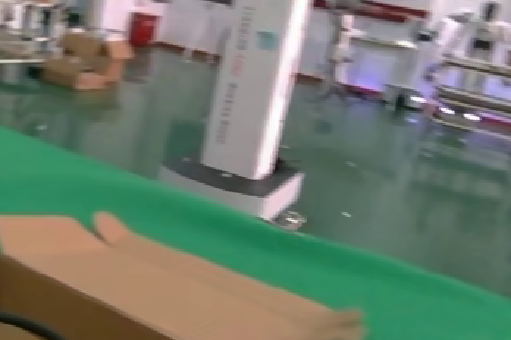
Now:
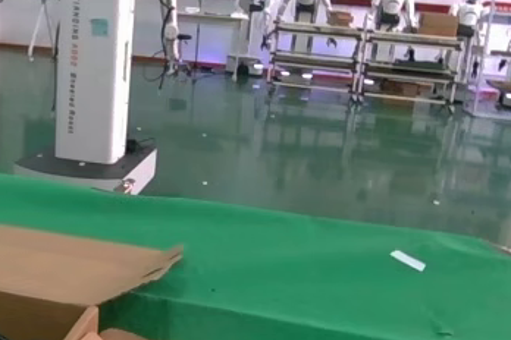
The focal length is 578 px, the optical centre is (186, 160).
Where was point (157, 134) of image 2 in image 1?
[302, 155]
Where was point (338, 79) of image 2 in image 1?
[508, 126]
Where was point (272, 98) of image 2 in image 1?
[428, 136]
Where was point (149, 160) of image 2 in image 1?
[293, 182]
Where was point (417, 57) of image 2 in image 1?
out of view
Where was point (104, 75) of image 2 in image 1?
[263, 90]
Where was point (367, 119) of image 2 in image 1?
out of view
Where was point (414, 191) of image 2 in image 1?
out of view
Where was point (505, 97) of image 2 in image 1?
out of view
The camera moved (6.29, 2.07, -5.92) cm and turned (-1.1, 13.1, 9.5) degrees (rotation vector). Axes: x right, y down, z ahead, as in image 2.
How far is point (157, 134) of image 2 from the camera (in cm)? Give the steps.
Same point in image 1: (302, 155)
Lens distortion: small
With the camera's turn undone = (302, 155) rotated by (1.1, -13.1, -9.5) degrees = (166, 136)
Parallax in x = 166 - 157 = 9 px, too small to triangulate
Depth: about 421.5 cm
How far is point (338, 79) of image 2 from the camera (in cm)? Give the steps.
Same point in image 1: (508, 126)
Lens distortion: small
With the camera's turn undone = (508, 126) rotated by (1.1, -13.1, -9.5) degrees = (343, 81)
Parallax in x = 343 - 338 = 5 px, too small to triangulate
Depth: about 611.9 cm
